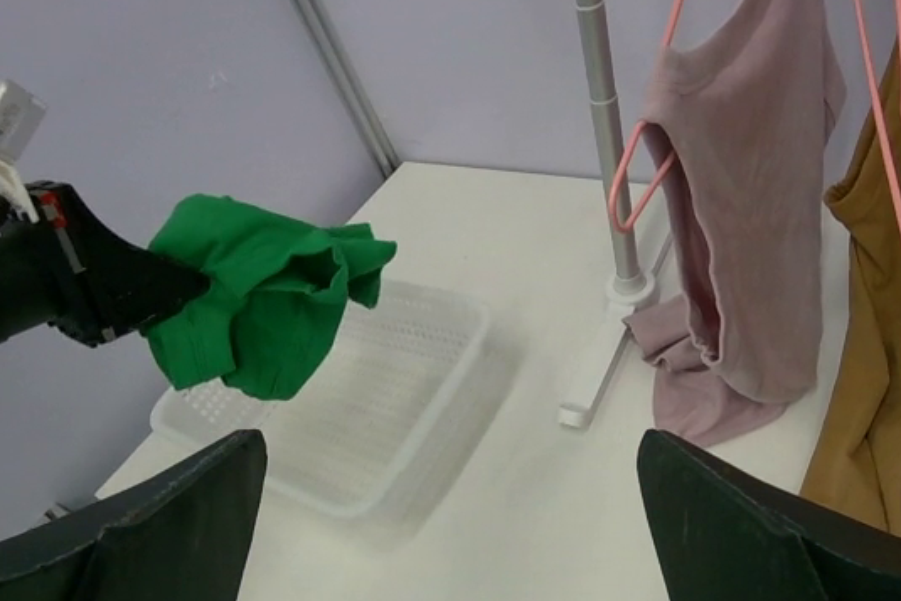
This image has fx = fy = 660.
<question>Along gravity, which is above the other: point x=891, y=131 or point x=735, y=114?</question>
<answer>point x=735, y=114</answer>
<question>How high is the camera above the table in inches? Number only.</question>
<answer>21.6</answer>
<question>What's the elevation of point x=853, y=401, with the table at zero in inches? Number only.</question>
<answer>1.3</answer>
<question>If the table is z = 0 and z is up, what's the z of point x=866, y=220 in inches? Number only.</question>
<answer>6.2</answer>
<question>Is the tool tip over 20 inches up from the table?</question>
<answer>No.</answer>
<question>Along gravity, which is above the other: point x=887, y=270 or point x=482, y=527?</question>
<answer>point x=887, y=270</answer>
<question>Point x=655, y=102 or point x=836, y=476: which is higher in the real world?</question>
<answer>point x=655, y=102</answer>
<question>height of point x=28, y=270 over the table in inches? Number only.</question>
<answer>15.9</answer>
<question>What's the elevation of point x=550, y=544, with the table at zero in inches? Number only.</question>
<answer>0.0</answer>
